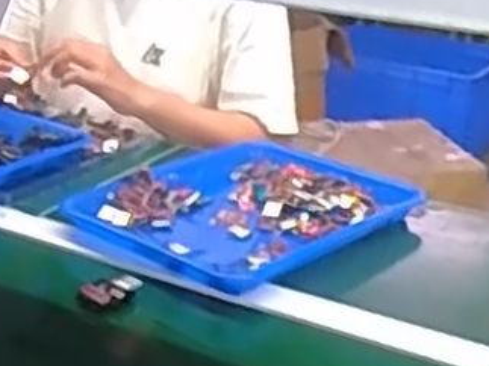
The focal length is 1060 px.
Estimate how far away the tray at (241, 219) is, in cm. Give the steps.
Edge pixels: (59, 214), (424, 196)
Physical size ≈ 38.4 cm
Size in the image = √((424 − 59)² + (214 − 196)²) = 365 px
Distance from the camera = focal length × physical size ÷ size in the image = 1060 × 38.4 ÷ 365 = 111.5 cm
